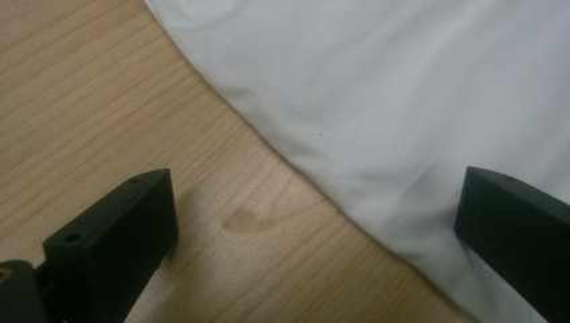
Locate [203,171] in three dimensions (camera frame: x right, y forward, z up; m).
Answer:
(-0.030, 0.107, -0.004)

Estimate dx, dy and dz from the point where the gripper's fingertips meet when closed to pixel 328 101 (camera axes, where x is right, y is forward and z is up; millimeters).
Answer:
(8, 2, 31)

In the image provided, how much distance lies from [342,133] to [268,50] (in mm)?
48

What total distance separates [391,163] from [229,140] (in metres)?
0.062

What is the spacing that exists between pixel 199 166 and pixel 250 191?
0.071 feet

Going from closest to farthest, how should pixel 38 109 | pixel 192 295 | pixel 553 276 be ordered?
pixel 553 276 < pixel 192 295 < pixel 38 109

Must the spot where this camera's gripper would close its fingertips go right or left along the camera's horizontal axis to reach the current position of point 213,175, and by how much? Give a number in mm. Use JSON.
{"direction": "left", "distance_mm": 36}

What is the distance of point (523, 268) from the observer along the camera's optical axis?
68 millimetres

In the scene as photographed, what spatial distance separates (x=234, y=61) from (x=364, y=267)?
3.70 inches

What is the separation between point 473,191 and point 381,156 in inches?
1.34

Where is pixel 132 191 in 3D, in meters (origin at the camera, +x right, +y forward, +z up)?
(-0.038, 0.071, -0.007)

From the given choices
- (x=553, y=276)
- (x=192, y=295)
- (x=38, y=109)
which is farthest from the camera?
(x=38, y=109)

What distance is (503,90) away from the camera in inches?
4.65

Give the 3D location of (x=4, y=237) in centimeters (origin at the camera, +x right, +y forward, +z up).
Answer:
(-9.4, 9.8, -2.6)

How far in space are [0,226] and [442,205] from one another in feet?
0.503

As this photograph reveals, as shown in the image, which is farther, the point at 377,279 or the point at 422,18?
the point at 422,18

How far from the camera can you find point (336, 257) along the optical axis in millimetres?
98

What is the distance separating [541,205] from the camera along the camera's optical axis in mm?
64

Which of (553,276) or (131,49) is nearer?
(553,276)

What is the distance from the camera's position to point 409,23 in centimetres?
12.9

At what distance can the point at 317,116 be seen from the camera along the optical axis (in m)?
0.113

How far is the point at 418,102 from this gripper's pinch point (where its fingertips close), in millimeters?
53

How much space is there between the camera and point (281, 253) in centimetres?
9.8

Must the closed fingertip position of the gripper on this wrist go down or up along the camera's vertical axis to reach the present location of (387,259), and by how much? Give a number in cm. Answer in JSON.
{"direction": "down", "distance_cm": 2.5}

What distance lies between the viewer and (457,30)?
0.128m

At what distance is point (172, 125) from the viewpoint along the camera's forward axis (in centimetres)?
11.4
